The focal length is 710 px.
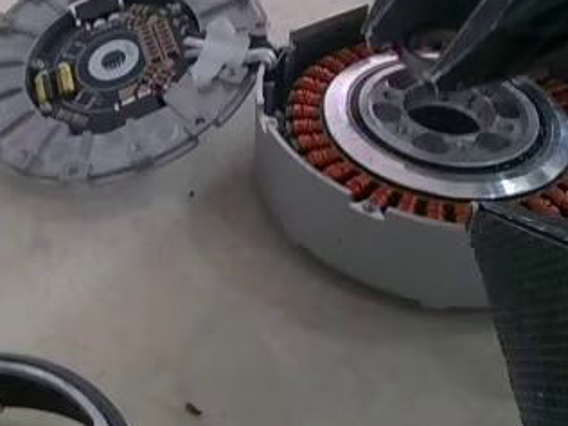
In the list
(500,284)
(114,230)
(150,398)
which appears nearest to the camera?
(500,284)

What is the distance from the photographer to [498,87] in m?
0.183

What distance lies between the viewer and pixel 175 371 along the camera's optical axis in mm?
151

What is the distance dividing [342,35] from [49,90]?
0.085m

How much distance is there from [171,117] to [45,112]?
0.042 m

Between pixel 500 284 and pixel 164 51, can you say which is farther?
pixel 164 51

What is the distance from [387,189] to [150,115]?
6.3cm

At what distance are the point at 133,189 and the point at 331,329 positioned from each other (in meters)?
0.065

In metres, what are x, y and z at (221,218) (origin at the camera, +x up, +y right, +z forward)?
(-0.001, -0.016, 0.183)

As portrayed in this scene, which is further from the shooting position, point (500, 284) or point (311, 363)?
point (311, 363)

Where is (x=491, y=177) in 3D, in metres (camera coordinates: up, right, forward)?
(0.008, 0.045, 0.164)

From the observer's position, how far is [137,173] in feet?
0.578

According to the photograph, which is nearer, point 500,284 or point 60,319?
point 500,284

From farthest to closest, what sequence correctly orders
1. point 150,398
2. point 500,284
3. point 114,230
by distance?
1. point 114,230
2. point 150,398
3. point 500,284

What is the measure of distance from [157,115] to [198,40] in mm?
26

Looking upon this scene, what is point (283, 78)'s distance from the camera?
0.188 m

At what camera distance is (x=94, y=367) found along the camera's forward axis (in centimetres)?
14.9

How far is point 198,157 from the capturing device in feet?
0.650

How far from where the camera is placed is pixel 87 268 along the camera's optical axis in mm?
169

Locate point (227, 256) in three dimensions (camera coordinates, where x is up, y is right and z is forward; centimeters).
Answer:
(-1.1, -1.4, 17.5)

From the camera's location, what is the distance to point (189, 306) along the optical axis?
164 millimetres

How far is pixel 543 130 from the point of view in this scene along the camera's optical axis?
0.176 metres

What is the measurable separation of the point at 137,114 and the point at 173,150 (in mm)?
20
